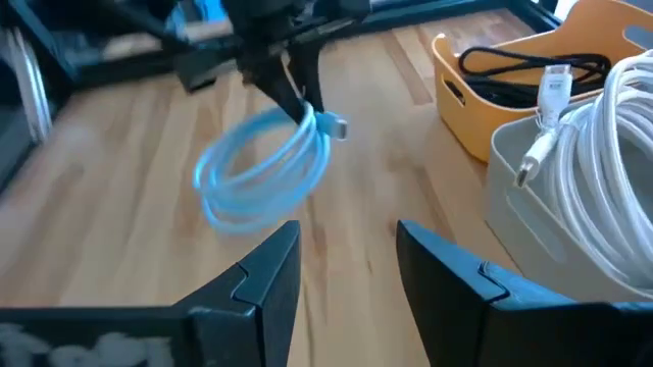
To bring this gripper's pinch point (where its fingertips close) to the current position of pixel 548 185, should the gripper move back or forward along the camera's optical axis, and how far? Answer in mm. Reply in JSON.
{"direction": "forward", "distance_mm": 95}

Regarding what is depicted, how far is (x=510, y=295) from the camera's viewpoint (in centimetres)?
6.2

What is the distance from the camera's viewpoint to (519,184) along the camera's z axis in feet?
0.68

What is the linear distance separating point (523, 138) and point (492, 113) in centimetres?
3.5

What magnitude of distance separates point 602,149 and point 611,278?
7.3cm

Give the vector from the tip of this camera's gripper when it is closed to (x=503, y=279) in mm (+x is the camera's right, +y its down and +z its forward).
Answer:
(27, 2, -40)

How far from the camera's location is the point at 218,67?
0.914 ft

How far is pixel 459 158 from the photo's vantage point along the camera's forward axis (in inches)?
13.23

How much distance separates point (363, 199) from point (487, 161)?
4.96 inches

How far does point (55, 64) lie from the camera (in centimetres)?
50.4

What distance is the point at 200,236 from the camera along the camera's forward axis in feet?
1.05

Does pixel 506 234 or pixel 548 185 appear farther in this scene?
pixel 506 234

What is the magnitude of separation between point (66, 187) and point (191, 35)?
32.5 centimetres

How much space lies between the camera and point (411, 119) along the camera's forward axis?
1.262 ft

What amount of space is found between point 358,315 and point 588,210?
0.540 feet

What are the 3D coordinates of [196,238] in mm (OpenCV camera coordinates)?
(-121, 53, 319)

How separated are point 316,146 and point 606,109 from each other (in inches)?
8.35

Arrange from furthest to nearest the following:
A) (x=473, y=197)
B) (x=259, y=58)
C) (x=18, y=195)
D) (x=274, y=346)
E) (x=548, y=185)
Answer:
(x=18, y=195), (x=473, y=197), (x=259, y=58), (x=548, y=185), (x=274, y=346)

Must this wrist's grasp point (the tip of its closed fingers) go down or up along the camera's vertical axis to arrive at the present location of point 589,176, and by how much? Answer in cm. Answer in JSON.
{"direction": "up", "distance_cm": 2.2}

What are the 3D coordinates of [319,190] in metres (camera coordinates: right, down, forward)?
(-0.003, 0.008, 0.336)

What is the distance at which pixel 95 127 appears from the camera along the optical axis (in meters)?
0.47

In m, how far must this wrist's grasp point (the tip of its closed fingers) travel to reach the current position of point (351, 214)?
0.20

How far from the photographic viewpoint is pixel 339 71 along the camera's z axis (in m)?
0.47

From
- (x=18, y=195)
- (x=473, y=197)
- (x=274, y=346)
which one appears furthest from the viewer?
(x=18, y=195)

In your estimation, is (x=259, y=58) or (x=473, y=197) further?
(x=473, y=197)

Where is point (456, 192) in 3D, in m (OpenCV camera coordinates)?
(0.125, 0.009, 0.310)

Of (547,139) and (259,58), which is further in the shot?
(259,58)
